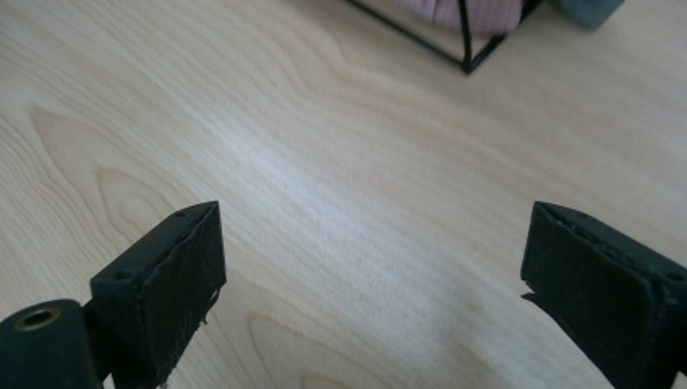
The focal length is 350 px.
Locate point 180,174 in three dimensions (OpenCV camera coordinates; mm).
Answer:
(-72, -9, 156)

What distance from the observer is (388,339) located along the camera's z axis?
121 millimetres

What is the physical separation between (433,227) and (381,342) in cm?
4.7

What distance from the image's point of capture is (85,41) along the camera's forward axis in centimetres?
19.4

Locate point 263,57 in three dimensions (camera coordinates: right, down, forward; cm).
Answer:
(-4.1, -7.1, 18.3)

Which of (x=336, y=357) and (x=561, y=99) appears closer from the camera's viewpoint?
(x=336, y=357)

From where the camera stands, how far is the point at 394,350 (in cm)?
12.0

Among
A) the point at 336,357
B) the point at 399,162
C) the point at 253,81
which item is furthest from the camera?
the point at 253,81

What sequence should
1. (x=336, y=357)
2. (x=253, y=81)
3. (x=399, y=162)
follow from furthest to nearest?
(x=253, y=81) > (x=399, y=162) > (x=336, y=357)

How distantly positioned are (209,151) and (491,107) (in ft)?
0.42

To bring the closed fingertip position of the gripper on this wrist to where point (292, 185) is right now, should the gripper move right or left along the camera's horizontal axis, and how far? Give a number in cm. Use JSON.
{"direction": "left", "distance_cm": 3.0}

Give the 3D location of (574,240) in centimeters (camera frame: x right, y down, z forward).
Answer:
(5.1, 1.0, 7.7)

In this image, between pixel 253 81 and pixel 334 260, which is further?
pixel 253 81

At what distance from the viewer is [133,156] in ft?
0.53

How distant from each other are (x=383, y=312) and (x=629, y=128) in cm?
13.1

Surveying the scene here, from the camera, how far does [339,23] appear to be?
0.19 m

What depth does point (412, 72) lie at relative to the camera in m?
0.17

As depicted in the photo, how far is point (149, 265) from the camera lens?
0.06m

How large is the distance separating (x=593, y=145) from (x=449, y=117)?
6.1 centimetres

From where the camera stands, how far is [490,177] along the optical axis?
0.14m

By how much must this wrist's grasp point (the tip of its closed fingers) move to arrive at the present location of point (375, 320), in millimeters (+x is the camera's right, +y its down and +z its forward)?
(3, 38, 12)

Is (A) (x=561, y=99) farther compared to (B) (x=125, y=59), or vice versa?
(B) (x=125, y=59)

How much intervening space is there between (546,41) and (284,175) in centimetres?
15.0

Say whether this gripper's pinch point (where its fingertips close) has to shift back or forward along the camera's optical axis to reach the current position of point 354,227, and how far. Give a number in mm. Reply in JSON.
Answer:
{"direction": "forward", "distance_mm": 26}

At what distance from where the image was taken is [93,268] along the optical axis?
140mm

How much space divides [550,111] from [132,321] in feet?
0.56

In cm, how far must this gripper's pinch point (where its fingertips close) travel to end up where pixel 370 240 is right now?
2.7
